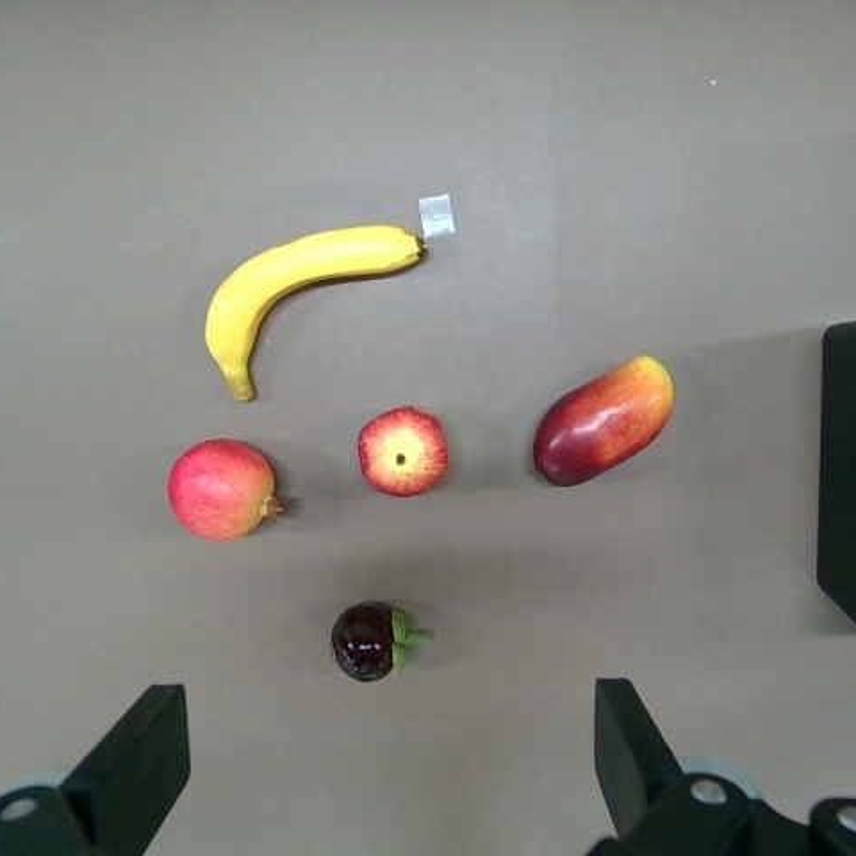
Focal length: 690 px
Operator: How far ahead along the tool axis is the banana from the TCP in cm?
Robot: 36.0 centimeters
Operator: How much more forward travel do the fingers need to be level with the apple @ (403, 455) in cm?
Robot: 33.5 centimeters
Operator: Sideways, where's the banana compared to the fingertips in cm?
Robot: left by 5.1 centimeters
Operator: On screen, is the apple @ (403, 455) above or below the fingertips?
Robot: above
